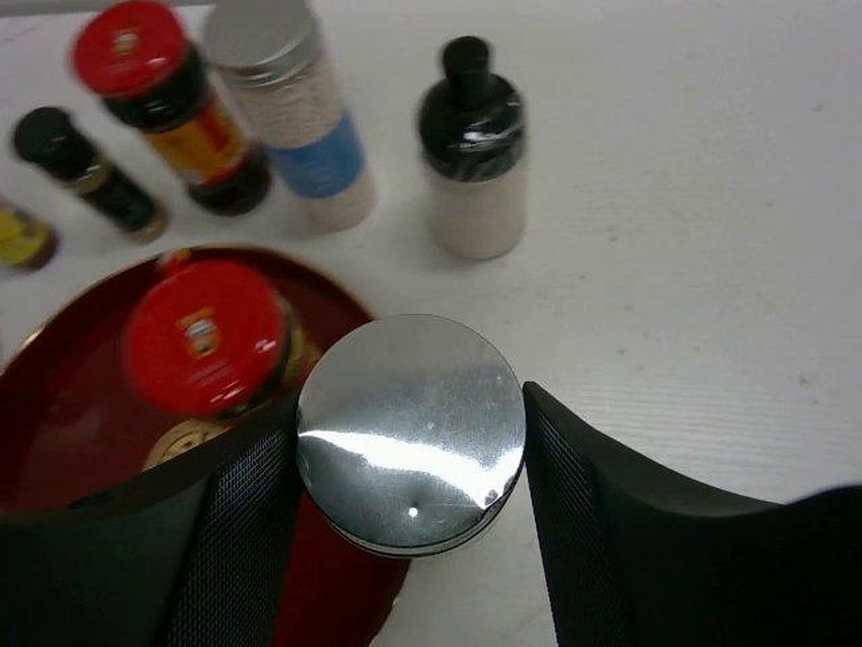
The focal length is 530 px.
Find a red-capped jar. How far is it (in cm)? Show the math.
Position in the image: (213, 343)
Opposite edges: (140, 301), (290, 385)
Size in the image = √((290 - 140)² + (385 - 301)²) = 172 px
Actual size ≈ 7.1 cm
Distance = focal length · actual size / size in the image = 530 · 7.1 / 172 = 21.9 cm
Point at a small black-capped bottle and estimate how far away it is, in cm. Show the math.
Position in the image: (472, 113)
Opposite edges: (424, 150), (526, 145)
Size in the image = √((526 - 424)² + (150 - 145)²) = 102 px
Actual size ≈ 5.3 cm
Distance = focal length · actual size / size in the image = 530 · 5.3 / 102 = 27.5 cm
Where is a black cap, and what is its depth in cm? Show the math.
Position in the image: (46, 140)
Opposite edges: (35, 163), (73, 125)
Size in the image = √((73 - 35)² + (163 - 125)²) = 54 px
Actual size ≈ 3.2 cm
Distance = focal length · actual size / size in the image = 530 · 3.2 / 54 = 31.4 cm
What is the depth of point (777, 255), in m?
0.338
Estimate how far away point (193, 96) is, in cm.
30.5
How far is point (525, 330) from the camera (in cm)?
34.1
